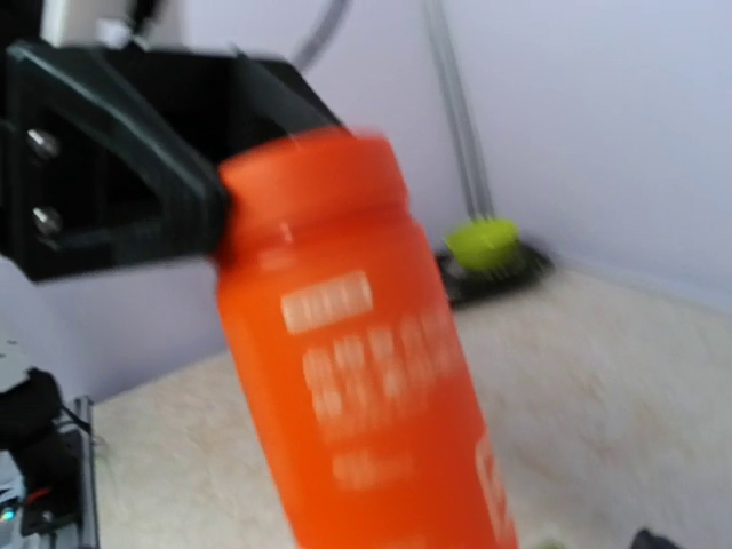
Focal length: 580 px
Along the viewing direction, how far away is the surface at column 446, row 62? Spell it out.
ninety-six centimetres
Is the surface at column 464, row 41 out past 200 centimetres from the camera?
no
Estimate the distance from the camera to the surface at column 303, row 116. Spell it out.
seventeen centimetres
